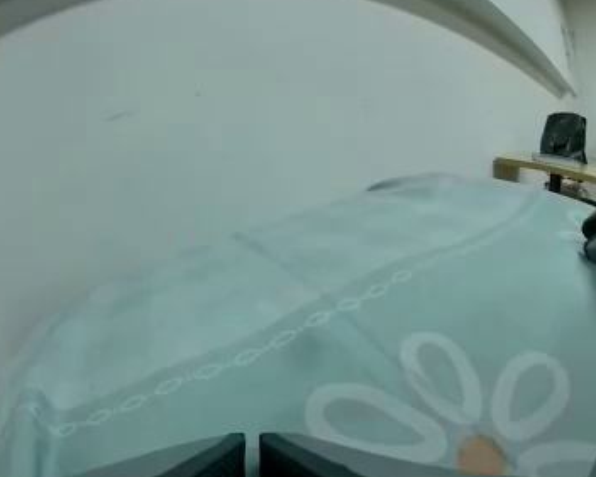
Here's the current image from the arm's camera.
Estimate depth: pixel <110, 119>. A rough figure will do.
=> 44 centimetres.
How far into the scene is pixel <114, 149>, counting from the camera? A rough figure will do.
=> 45 centimetres.
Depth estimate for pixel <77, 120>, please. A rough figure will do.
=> 40 centimetres.
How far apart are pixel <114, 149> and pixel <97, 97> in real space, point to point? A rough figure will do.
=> 12 centimetres.
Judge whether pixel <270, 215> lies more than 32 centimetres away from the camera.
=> Yes.
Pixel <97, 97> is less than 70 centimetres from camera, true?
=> Yes.
